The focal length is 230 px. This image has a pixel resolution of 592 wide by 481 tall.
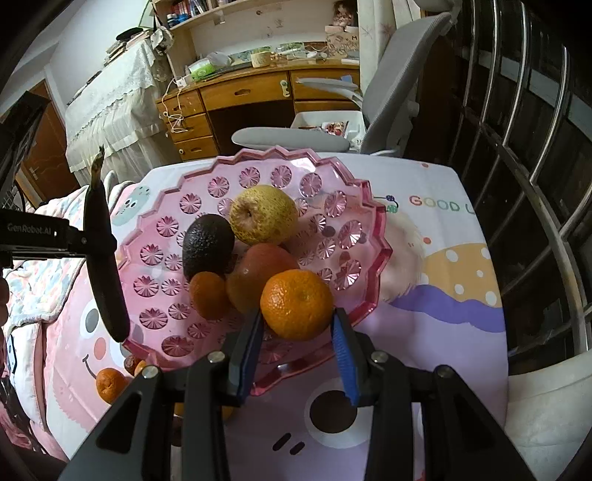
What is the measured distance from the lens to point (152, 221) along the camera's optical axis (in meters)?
0.239

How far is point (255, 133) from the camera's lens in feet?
1.309

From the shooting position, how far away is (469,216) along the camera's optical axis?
254mm

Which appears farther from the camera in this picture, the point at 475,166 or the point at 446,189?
the point at 475,166

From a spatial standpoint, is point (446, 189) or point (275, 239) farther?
point (446, 189)

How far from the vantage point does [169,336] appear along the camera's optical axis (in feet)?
0.554

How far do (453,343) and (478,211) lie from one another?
1.339ft

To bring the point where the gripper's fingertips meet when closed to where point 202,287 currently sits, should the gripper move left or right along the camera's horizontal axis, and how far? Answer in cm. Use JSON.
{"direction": "left", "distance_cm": 8.4}

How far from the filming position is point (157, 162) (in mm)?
1230

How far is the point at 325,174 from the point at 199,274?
169 mm

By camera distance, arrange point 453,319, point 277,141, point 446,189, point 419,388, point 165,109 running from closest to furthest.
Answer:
point 419,388, point 453,319, point 446,189, point 277,141, point 165,109

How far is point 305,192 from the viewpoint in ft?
0.851

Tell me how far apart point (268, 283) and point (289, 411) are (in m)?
0.127

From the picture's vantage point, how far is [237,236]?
23.1 centimetres

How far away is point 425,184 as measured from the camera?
0.298 m

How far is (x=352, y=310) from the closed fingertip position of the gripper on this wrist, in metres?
0.036

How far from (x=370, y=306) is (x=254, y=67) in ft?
4.012

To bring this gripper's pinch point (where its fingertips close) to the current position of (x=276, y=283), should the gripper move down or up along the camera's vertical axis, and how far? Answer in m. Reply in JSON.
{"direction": "up", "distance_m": 0.022}

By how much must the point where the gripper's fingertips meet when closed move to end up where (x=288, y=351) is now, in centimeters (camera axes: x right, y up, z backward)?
(-0.7, -3.0, -1.6)

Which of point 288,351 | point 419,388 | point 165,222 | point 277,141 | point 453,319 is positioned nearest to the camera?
point 419,388

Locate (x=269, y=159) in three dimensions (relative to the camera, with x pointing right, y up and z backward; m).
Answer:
(-0.035, 0.122, -0.270)

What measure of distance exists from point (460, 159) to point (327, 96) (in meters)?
0.659

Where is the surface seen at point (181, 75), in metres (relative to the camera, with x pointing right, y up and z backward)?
(-0.774, 1.206, -1.014)

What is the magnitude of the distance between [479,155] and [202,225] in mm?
594

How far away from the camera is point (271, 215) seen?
20.8 cm

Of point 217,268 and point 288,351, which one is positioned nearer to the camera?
point 288,351

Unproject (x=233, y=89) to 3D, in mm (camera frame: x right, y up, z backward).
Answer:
(-313, 818, -869)
